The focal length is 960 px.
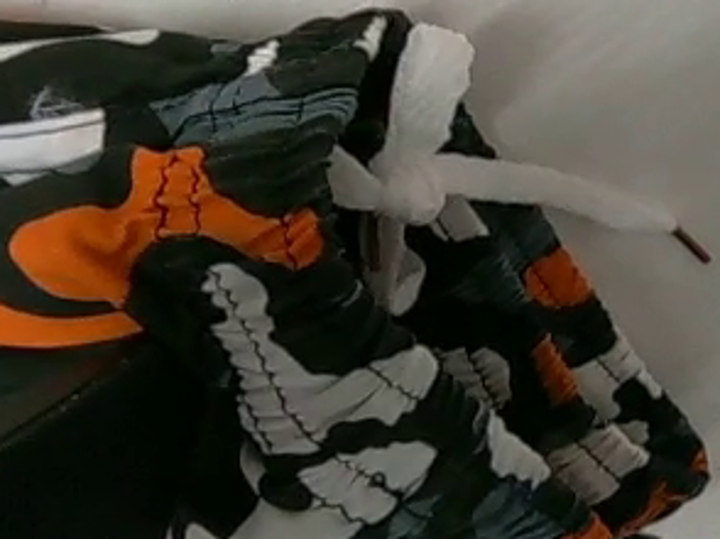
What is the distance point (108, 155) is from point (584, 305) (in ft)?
0.344

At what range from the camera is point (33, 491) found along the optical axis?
0.346 ft

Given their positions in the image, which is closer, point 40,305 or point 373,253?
point 40,305

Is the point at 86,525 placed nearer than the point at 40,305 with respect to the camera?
Yes

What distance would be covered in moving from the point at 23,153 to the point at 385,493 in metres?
0.080

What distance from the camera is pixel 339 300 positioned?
137 millimetres

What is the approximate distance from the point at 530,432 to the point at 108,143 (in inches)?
3.68

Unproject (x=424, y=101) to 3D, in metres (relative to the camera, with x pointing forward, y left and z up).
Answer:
(0.154, -0.011, 0.027)

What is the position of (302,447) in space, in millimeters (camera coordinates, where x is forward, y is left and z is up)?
(140, 8, -25)

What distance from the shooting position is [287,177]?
13.5 cm

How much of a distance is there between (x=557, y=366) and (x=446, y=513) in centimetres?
4.6

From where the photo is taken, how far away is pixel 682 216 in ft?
0.656

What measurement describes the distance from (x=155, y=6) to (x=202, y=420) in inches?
3.61

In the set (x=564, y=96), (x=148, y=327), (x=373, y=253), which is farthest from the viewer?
(x=564, y=96)

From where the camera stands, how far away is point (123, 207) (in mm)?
139

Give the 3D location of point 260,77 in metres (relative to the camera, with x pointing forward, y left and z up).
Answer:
(0.152, 0.015, 0.030)

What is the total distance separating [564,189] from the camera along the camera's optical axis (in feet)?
0.654

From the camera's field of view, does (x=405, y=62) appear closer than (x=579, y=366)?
Yes

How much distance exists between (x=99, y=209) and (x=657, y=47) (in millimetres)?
110

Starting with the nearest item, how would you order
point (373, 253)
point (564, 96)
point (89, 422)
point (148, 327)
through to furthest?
point (89, 422)
point (148, 327)
point (373, 253)
point (564, 96)

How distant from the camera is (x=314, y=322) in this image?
13.6cm

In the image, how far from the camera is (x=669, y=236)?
0.664 feet

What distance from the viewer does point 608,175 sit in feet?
0.649
